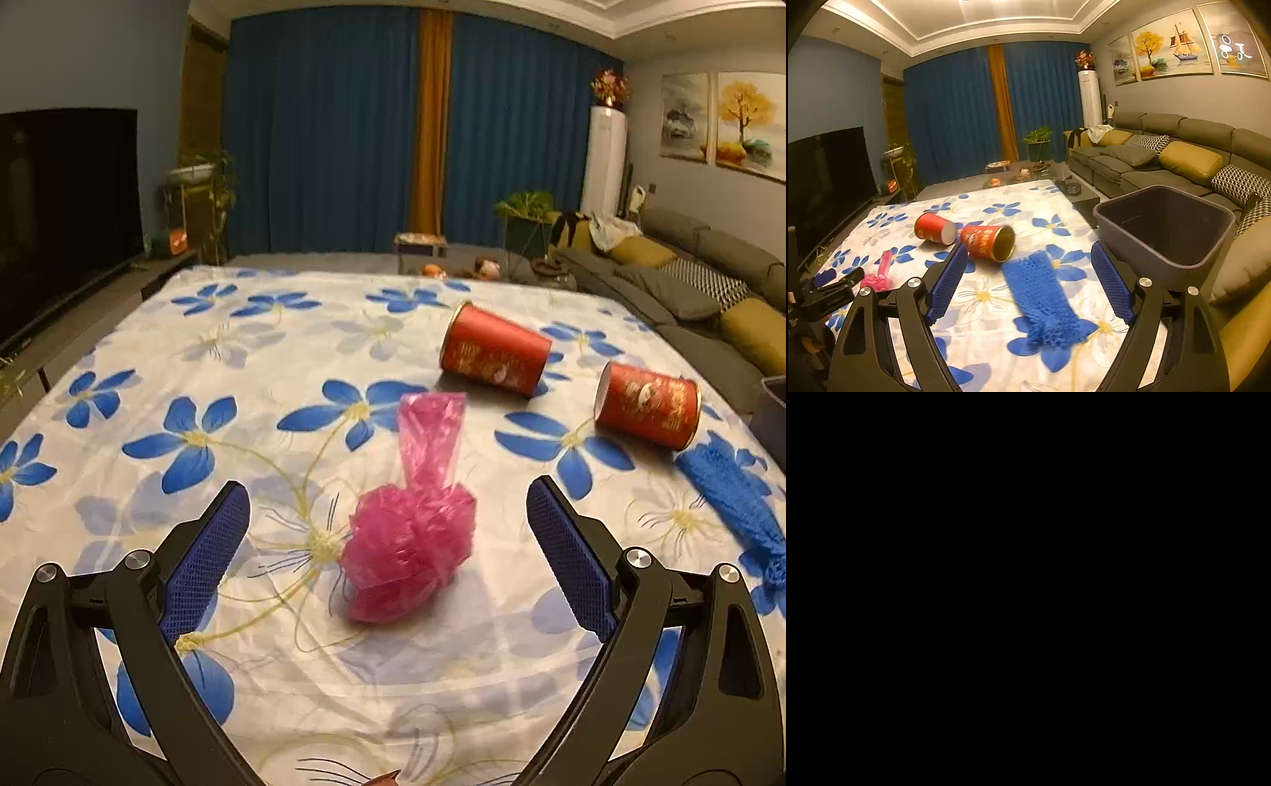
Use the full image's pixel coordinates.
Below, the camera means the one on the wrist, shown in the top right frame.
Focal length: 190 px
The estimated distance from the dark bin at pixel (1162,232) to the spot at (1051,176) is 71 cm.
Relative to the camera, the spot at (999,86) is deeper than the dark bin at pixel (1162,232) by 244 cm.
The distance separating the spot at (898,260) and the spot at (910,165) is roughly 224 cm.
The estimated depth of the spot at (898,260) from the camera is 32 cm.
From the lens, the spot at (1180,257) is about 33 cm away.
